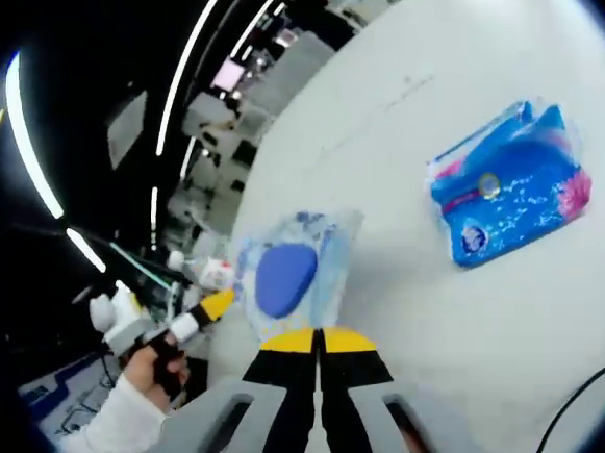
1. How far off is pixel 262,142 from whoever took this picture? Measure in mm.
978mm
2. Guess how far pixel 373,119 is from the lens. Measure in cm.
29.3cm
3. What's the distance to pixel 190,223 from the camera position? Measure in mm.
4261mm
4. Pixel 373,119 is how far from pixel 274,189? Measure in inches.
12.5in
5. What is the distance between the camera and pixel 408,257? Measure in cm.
17.4cm
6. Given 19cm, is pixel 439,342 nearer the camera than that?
yes
